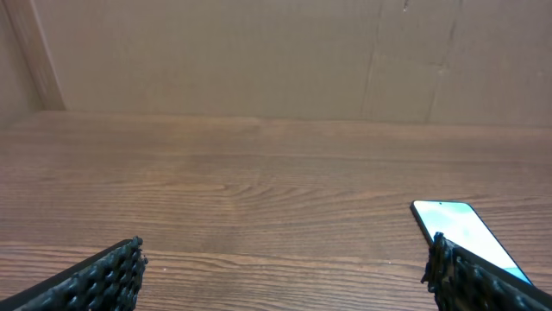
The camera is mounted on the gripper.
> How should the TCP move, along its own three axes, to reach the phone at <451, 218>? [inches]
8.4in right, then 5.7in down, then 7.9in forward
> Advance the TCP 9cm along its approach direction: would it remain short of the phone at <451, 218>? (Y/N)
Y
